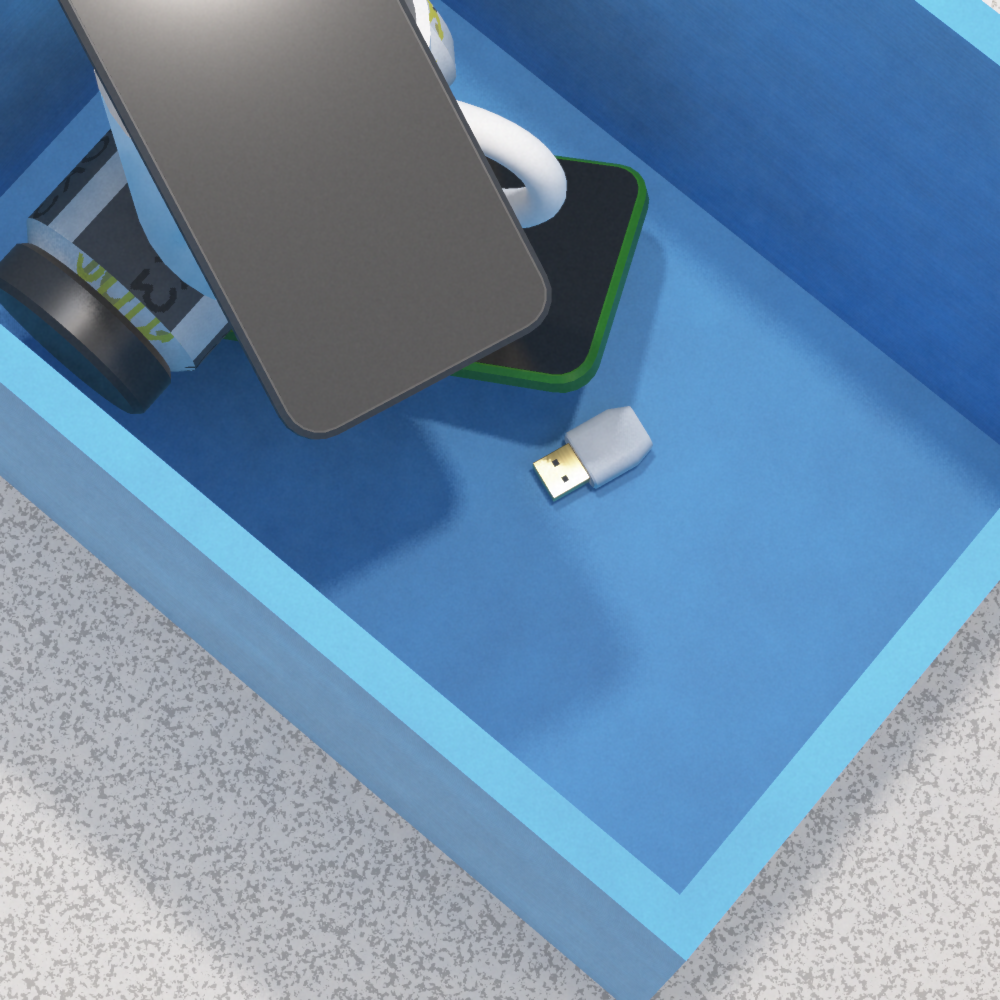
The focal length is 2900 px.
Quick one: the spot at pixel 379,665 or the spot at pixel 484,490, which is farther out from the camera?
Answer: spot at pixel 484,490
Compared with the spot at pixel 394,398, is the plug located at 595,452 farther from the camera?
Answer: yes
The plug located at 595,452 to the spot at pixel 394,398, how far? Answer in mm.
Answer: 159
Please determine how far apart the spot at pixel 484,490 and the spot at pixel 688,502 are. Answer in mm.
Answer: 58
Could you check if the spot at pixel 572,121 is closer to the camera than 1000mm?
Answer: yes
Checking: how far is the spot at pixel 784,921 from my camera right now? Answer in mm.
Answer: 802
